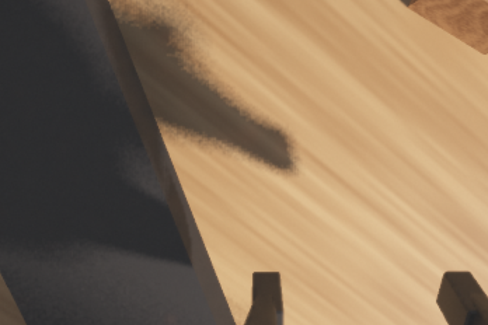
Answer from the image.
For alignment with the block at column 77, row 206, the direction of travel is left.
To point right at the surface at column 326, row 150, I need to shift 3 millimetres left and 19 millimetres up.
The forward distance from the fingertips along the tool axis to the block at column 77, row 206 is 10 millimetres.
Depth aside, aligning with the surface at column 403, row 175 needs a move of 22 millimetres right and 11 millimetres up.
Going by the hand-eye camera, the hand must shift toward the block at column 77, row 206 up.
